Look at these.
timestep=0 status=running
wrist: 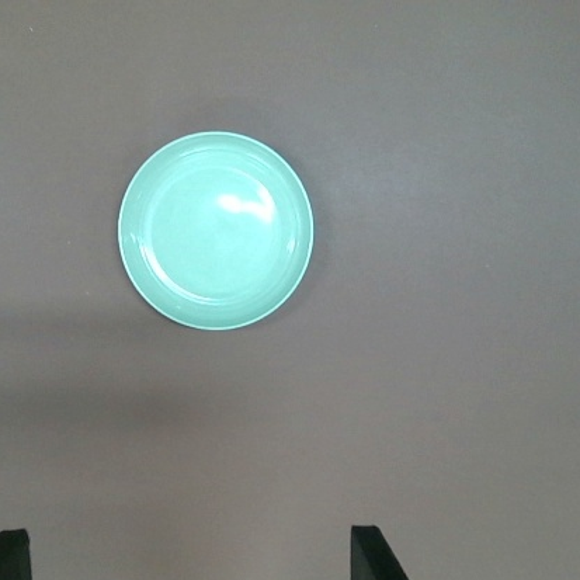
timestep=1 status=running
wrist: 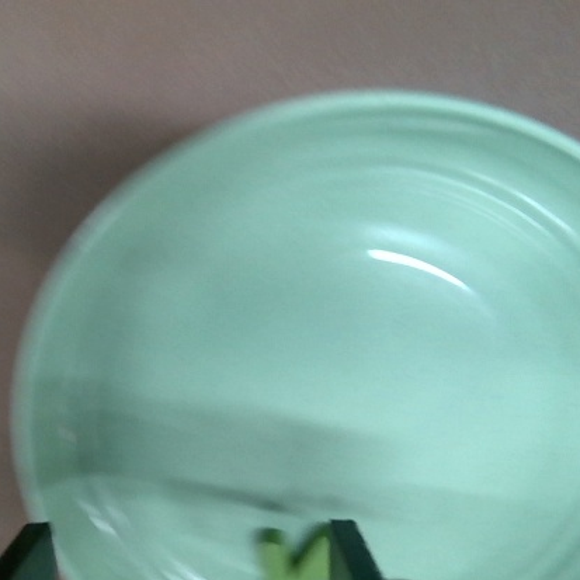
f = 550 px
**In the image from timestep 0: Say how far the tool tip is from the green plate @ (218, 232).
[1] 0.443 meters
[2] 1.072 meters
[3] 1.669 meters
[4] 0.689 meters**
[1]

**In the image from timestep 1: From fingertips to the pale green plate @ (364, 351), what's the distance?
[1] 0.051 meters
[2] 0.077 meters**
[2]

